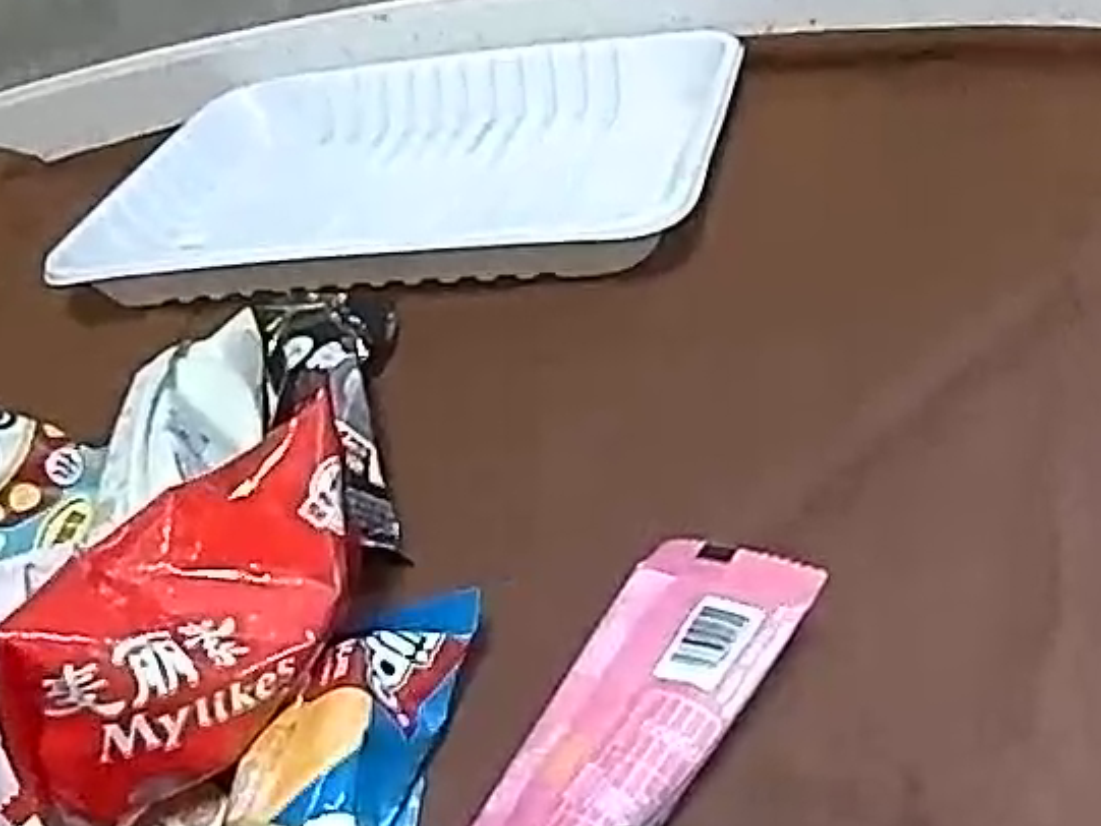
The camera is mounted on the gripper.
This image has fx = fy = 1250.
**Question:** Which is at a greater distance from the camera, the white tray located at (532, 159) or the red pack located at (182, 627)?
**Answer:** white tray

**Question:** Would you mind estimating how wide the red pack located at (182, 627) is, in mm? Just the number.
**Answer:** 55

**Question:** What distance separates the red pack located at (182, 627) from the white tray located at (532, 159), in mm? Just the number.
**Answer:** 357

